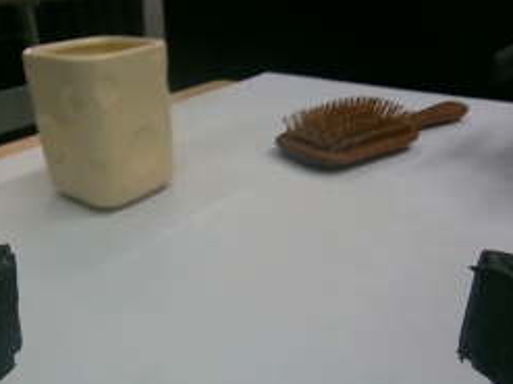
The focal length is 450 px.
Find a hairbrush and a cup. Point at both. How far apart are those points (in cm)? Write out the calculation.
Hairbrush: at (347, 129), depth ≈ 39.6 cm
Cup: at (98, 75), depth ≈ 28.4 cm
Gap across the image ≈ 19.5 cm
Depth gap = 39.6 - 28.4 = 11.2 cm
Distance = √(gap across the image² + depth gap²) = √(19.5² + 11.2²) = 22.5 cm
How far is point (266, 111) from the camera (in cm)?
55.2
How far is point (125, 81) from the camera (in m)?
0.30
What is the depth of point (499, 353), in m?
0.08
